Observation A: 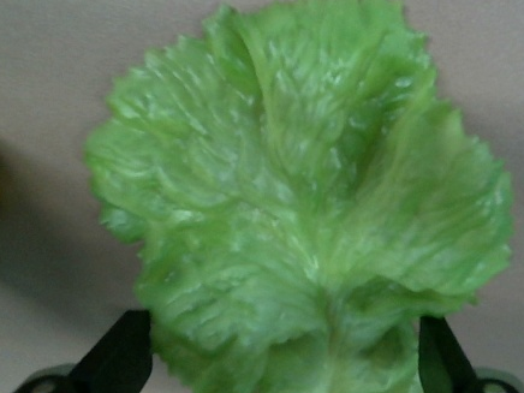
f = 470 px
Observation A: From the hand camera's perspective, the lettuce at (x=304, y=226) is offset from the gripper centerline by 0.045 m up.
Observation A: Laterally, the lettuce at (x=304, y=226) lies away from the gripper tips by 0.006 m right.
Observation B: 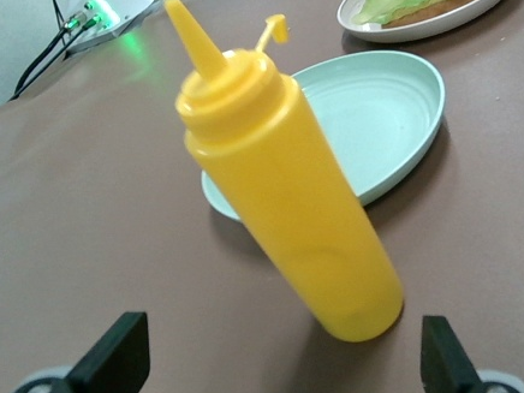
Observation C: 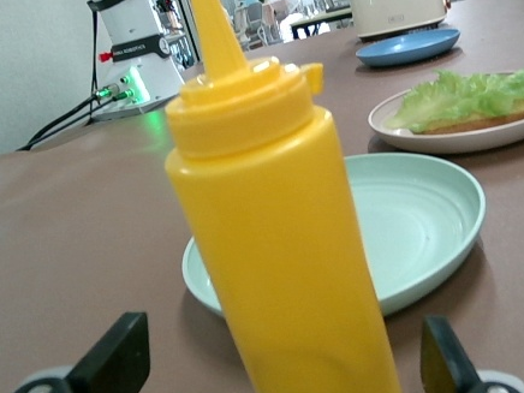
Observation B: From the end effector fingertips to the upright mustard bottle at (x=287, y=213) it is 0.039 m.
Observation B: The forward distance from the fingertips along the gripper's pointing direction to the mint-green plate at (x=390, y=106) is 0.220 m.
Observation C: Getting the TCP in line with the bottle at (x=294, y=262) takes 0.004 m right and 0.039 m up.
